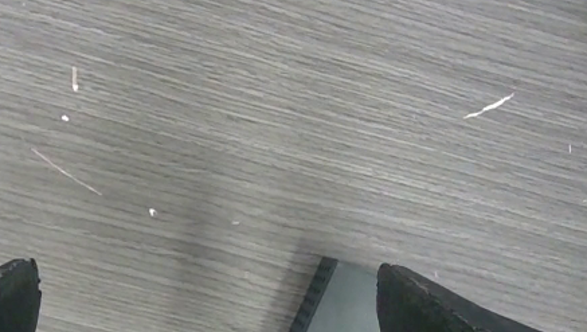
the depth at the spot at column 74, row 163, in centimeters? Approx. 24.2 cm.
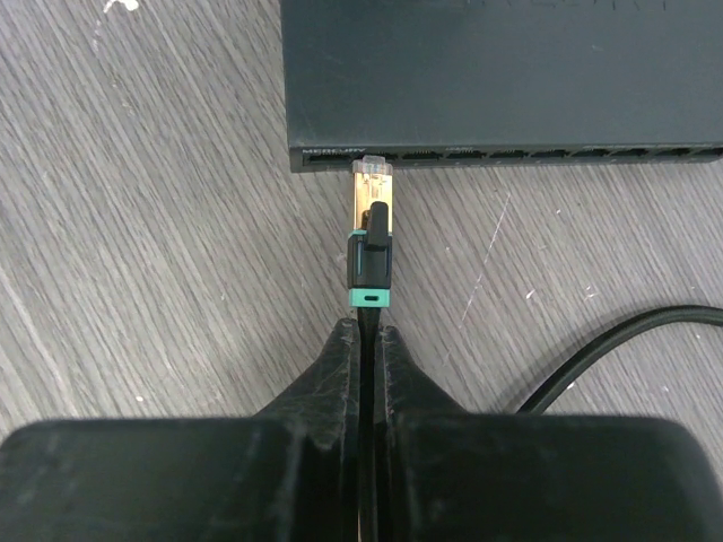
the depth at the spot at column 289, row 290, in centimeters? Approx. 15.7 cm.
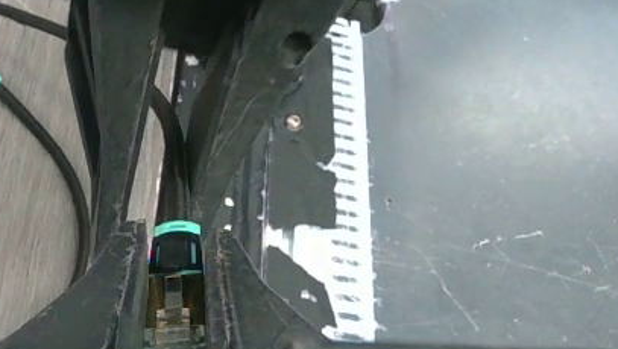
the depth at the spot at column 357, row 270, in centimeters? Approx. 40.2 cm.
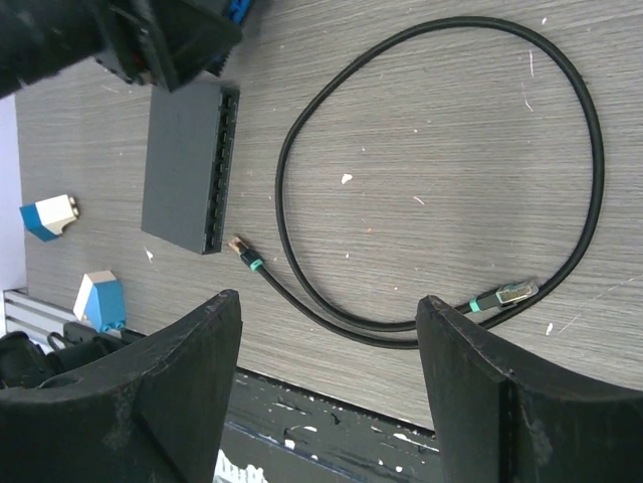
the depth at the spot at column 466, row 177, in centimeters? Approx. 29.8 cm.
